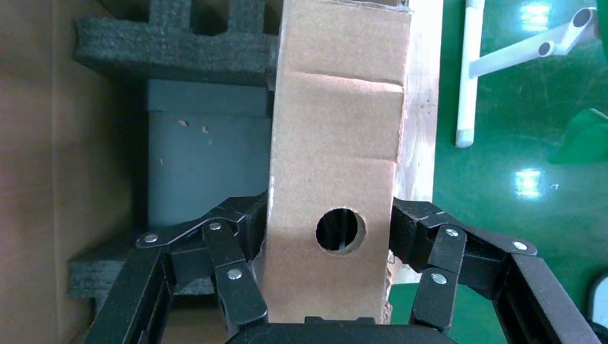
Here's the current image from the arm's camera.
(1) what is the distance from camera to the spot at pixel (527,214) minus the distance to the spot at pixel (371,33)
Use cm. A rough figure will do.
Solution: 102
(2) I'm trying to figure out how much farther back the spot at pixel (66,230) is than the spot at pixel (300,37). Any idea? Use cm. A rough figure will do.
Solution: 21
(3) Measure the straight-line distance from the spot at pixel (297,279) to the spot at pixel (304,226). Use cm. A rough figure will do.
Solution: 2
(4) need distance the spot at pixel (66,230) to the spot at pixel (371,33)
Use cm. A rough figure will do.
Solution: 37
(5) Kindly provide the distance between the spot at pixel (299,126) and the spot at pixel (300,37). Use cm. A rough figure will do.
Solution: 3
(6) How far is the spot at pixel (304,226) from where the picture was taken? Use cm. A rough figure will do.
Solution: 13
